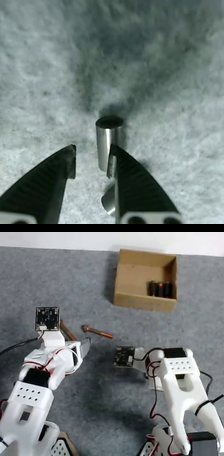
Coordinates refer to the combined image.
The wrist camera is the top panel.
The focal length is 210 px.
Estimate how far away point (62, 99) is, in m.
0.13
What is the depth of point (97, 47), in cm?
12.2
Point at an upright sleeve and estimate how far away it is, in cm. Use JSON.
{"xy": [109, 137], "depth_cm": 13.3}
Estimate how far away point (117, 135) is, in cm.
13.4
